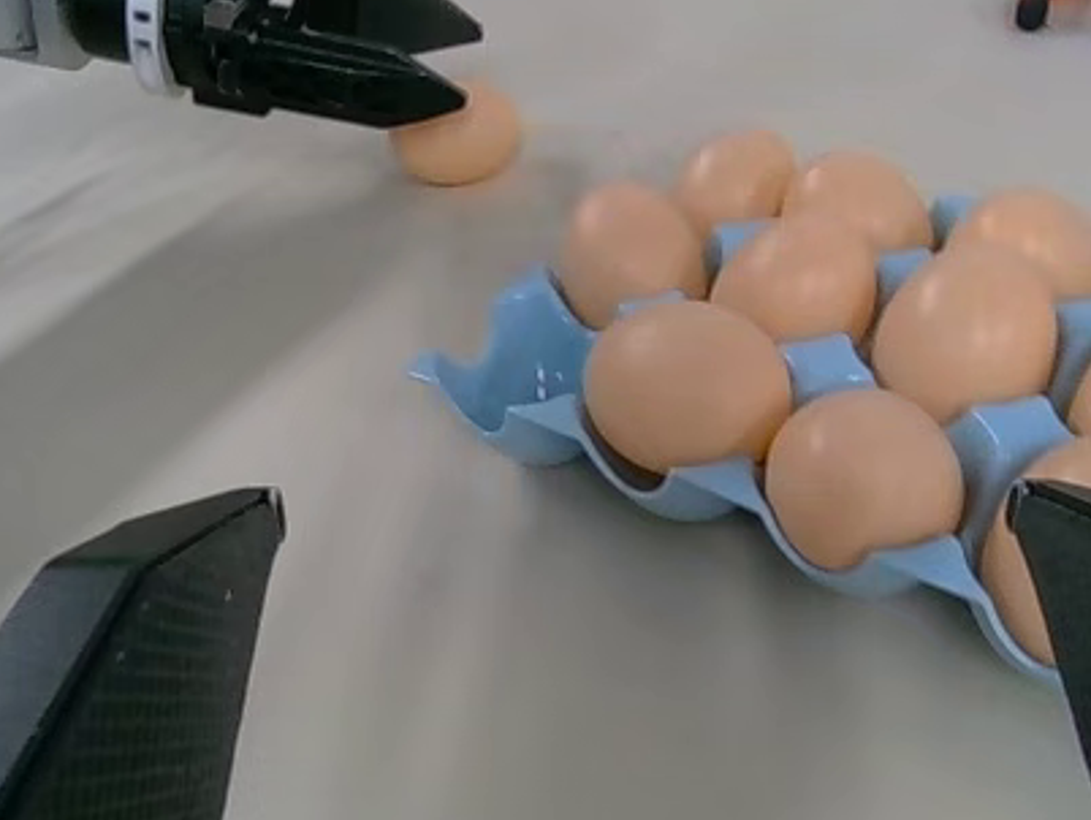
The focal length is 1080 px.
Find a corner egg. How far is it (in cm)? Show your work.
Position in the image: (628, 245)
Opposite edges: (554, 271), (689, 230)
Span in pixels = √((689 - 554)² + (271 - 230)²) = 141 px
Actual span ≈ 3.8 cm
Distance = focal length · actual span / span in pixels = 1080 · 3.8 / 141 = 29.1 cm
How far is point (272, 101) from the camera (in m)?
0.372
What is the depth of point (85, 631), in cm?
6.8
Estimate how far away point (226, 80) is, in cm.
36.6
